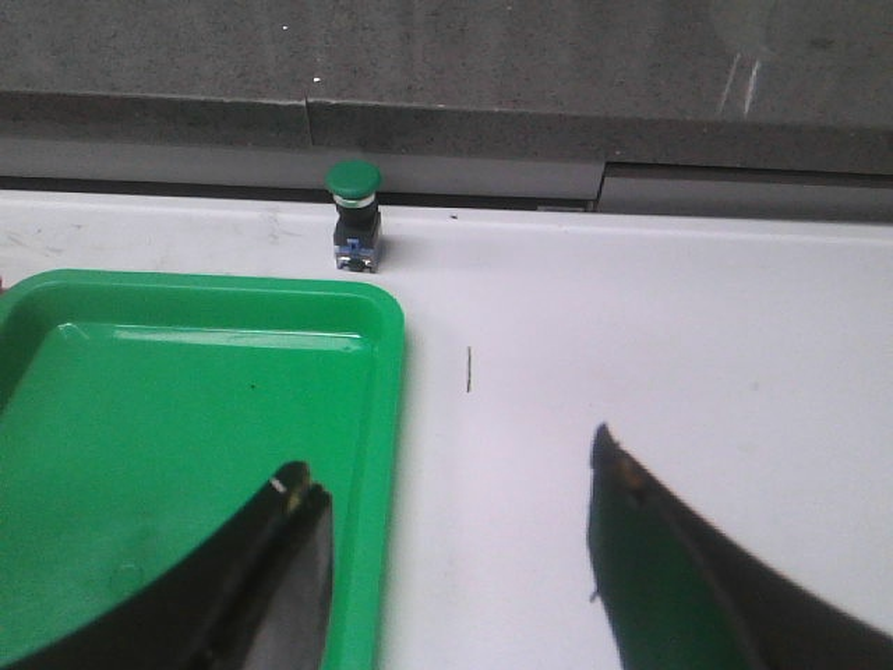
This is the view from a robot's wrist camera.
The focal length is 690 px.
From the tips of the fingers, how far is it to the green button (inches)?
14.8 in
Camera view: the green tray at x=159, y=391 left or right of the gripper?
left
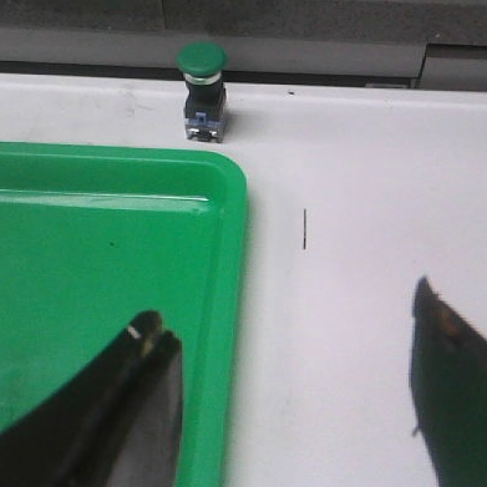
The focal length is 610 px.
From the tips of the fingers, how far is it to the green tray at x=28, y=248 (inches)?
14.3 in
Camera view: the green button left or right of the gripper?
left
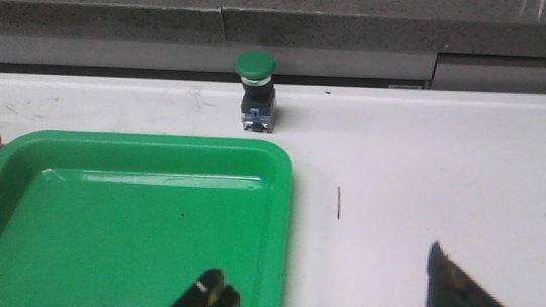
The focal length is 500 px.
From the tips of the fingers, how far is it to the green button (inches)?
14.9 in
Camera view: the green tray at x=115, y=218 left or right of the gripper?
left
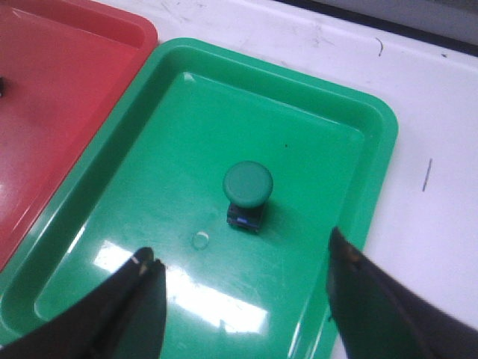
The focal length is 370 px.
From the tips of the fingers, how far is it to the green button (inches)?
6.2 in
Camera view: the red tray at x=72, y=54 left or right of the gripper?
left
